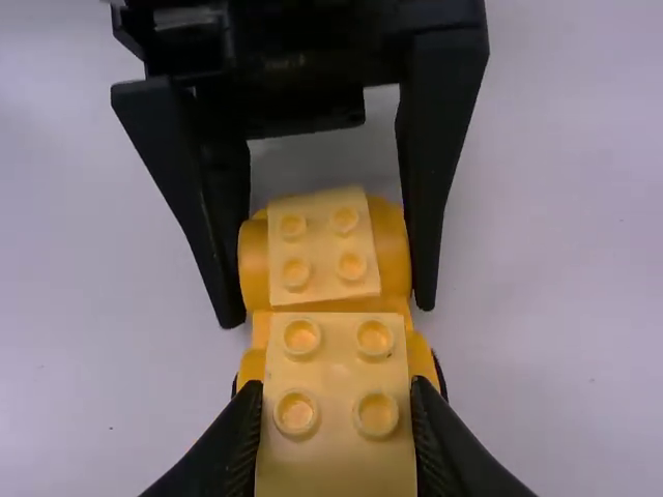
1. camera to the pale yellow block @ (337, 457) distance pls
around 79mm
2. Distance from camera: which is greater, the spot at pixel (540, 390) or the spot at pixel (290, 164)?
the spot at pixel (290, 164)
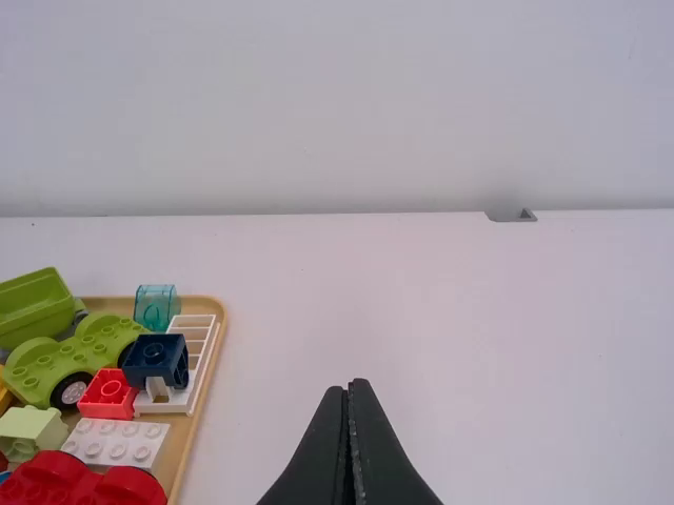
3. camera to the teal translucent block @ (156, 306) distance pls
around 369mm
4. Distance from camera: which is greater, the spot at pixel (577, 269) or the spot at pixel (504, 380)?
the spot at pixel (577, 269)
